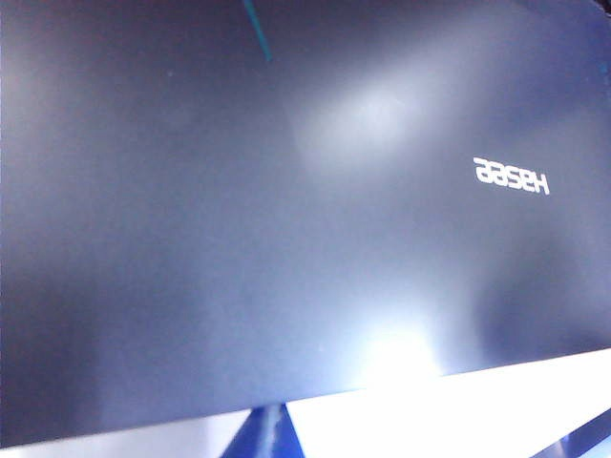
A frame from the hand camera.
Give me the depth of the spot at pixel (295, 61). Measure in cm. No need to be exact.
13 cm.

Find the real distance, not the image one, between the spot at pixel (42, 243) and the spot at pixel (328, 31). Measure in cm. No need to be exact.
11 cm.

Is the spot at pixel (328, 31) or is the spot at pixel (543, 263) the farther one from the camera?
The spot at pixel (543, 263).

